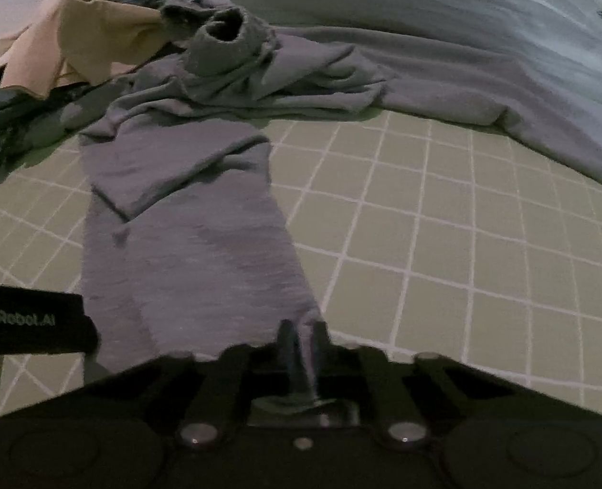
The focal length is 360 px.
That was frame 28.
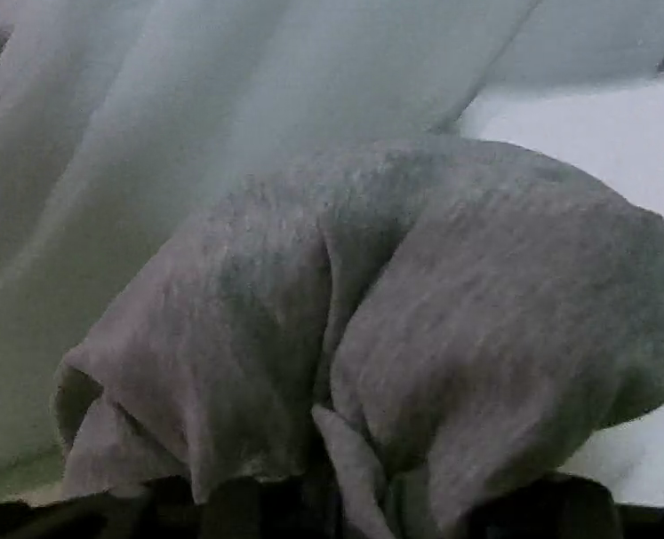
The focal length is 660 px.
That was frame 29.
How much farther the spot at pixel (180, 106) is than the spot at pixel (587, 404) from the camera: 27.9 centimetres.
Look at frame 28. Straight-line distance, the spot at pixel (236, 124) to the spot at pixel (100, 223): 14.7 centimetres.
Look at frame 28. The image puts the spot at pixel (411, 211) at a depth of 23.2 centimetres.
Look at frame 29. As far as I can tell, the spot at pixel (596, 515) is 7.9 centimetres from the camera.
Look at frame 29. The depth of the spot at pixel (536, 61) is 39.0 centimetres.
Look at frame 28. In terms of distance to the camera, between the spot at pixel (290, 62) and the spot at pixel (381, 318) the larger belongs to the spot at pixel (290, 62).
